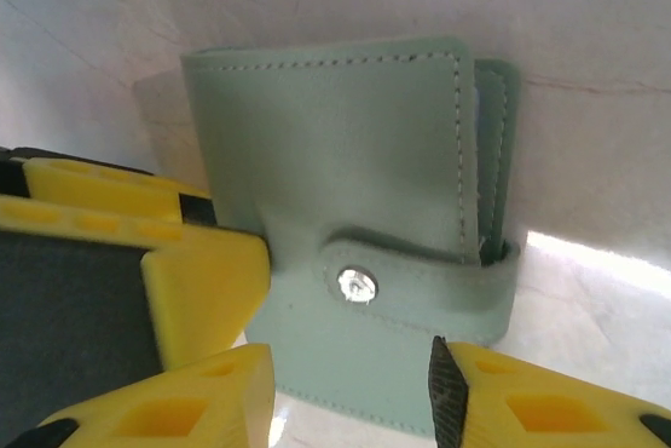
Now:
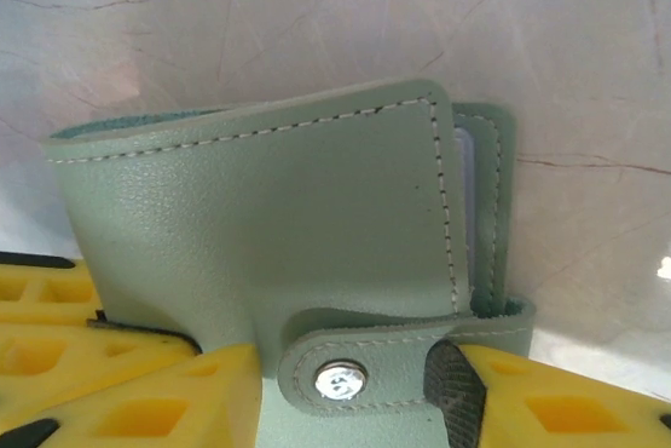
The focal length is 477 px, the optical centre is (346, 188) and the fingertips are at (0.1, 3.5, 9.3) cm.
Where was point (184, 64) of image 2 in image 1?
[265, 0]
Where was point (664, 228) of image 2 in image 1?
out of view
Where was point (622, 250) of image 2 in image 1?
[654, 172]
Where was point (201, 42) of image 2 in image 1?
out of view
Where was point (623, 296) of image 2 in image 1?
[652, 216]
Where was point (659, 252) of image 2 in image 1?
out of view
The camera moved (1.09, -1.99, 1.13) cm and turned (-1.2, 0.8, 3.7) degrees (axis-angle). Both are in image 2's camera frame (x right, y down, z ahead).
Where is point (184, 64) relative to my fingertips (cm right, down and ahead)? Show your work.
Match in image 1: (265, 0)
Lens distortion: small
With the camera's turn undone = (265, 0) rotated by (1.2, -0.8, -3.7) degrees = (245, -6)
Disparity in y = -6 - 64 = -70 px
Pixels from centre = -6 - 188 = -194 px
Depth = (focal length * move down - pixels from centre * move ahead) / disparity = (477 * (-1.99) - (-194) * 1.13) / (-70) = (-949.23 - (-219.22)) / (-70) = -730.01 / (-70) = 10.4 cm
Right of the camera = (x - centre x) * depth / focal length = (184 - 346) * 10.4 / 477 = -3.5 cm
Down from the camera = (y - centre y) * depth / focal length = (64 - 188) * 10.4 / 477 = -2.7 cm
Offset = (right, down, depth) - fingertips = (-3.5, -2.7, 10.4) - (0.1, 3.5, 9.3) = (-3.6, -6.2, 1.1) cm
Between the fingers? no
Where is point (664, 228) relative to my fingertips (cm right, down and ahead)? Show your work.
Match in image 1: out of view, so can't triangulate
Depth by eye ~ 7.8 cm
Right of the camera = (x - centre x) * depth / focal length = (664 - 346) * 7.8 / 477 = 5.2 cm
Down from the camera = (y - centre y) * depth / focal length = (228 - 188) * 7.8 / 477 = 0.7 cm
Offset = (right, down, depth) - fingertips = (5.2, 0.7, 7.8) - (0.1, 3.5, 9.3) = (5.1, -2.8, -1.5) cm
Between the fingers? no
